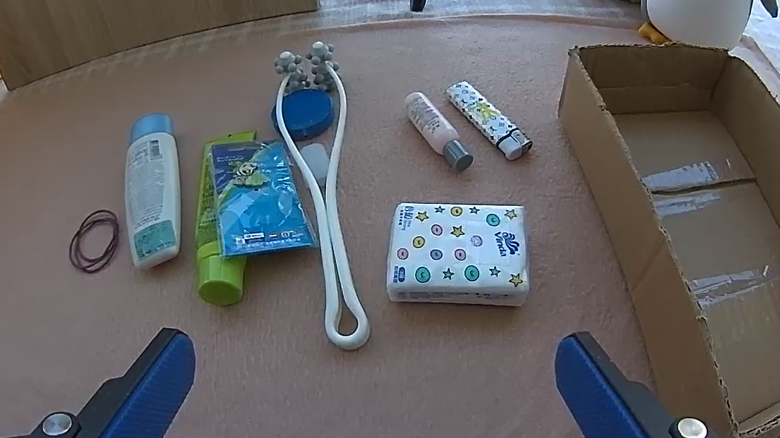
If this photo were rotated a quarter turn clockwise, which part would the blue plastic packet at pixel (262, 216) end up in, top or bottom?
=> Top.
If the camera turned toward the blue plastic packet at pixel (262, 216) and badly overshot, from which edge of the view would the blue plastic packet at pixel (262, 216) leave, left or right?
=> Right.
If the photo is cropped starting at the upper edge, would the bottle at pixel (423, 114) be removed before the white patterned tissue pack?
=> Yes.
